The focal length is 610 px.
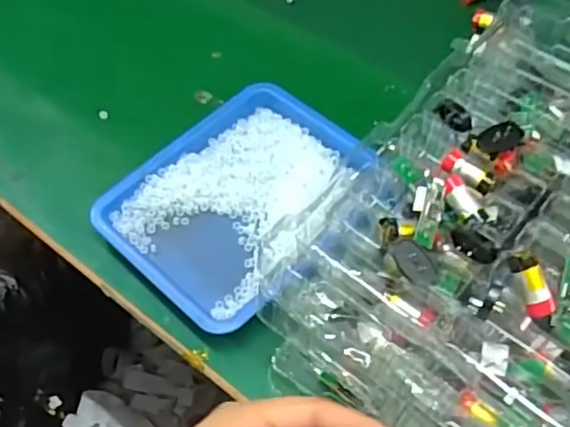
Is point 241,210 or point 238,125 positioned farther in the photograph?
point 238,125

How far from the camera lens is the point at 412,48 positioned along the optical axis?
2.490ft

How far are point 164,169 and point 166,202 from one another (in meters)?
0.031

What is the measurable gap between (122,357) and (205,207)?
529 millimetres

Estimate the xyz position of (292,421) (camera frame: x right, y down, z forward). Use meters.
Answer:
(0.004, 0.100, 0.284)

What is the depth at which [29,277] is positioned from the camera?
764 mm

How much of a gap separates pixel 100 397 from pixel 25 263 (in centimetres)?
28.4

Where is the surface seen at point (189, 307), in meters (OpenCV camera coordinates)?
(-0.074, 0.073, 0.464)

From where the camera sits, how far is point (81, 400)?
914 mm

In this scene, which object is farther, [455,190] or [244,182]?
[244,182]

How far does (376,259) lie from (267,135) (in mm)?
212

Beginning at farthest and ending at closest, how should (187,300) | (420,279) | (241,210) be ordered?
1. (241,210)
2. (187,300)
3. (420,279)

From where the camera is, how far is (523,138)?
0.424m

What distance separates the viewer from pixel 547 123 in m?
0.452

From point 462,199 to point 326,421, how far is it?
0.596 ft

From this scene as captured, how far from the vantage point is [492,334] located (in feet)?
1.221

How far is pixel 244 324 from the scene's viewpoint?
0.456m

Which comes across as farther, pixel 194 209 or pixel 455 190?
pixel 194 209

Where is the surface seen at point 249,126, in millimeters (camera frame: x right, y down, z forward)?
(-33, -80, 584)

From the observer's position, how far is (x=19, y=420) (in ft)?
2.175

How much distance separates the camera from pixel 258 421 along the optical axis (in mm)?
283

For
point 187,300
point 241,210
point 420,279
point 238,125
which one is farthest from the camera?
point 238,125

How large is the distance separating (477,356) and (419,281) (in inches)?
2.32
